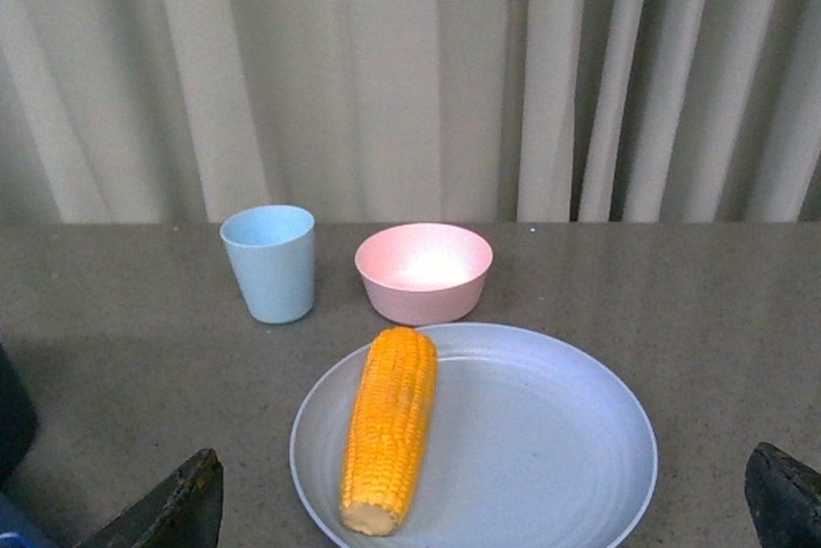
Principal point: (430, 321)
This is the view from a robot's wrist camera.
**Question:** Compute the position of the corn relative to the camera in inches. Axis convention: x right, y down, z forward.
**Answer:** (-0.9, 2.5, 14.7)

